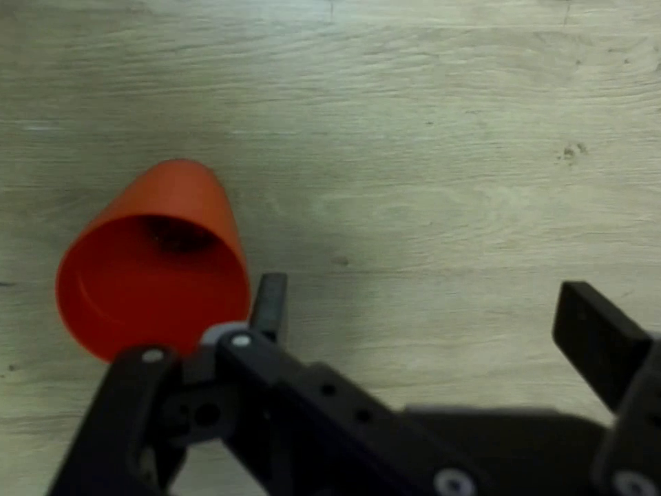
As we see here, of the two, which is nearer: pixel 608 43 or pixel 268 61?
pixel 268 61

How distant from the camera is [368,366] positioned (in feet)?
1.395

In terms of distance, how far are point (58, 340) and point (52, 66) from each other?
0.627ft

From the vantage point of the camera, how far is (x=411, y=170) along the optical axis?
1.188 ft

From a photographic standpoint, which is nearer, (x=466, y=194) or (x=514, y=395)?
(x=466, y=194)

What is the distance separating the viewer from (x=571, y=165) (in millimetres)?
384

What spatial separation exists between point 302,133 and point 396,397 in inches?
9.66

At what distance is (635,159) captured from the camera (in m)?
0.391

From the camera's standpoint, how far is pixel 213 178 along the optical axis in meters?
0.325

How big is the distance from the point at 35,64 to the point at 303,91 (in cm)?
15.8

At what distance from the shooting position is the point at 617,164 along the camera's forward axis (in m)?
0.390

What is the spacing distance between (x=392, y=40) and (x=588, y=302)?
0.234 meters

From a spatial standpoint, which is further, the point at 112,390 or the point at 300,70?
the point at 300,70

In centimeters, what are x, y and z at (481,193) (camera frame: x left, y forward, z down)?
(-11.2, 38.0, -4.0)

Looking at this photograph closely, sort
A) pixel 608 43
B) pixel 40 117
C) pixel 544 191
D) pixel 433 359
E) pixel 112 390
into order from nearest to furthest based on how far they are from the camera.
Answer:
pixel 112 390 < pixel 40 117 < pixel 608 43 < pixel 544 191 < pixel 433 359

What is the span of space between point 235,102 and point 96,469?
0.899 ft

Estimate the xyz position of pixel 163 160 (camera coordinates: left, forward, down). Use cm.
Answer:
(10.8, 32.5, -5.7)

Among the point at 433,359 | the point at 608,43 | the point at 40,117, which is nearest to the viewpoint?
the point at 40,117

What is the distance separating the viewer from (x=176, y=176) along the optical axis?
278mm

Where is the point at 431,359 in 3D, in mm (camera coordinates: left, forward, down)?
(-86, 435, 96)

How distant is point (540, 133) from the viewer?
1.208 ft

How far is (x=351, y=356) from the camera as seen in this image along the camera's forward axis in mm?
417

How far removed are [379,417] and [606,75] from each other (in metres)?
0.362
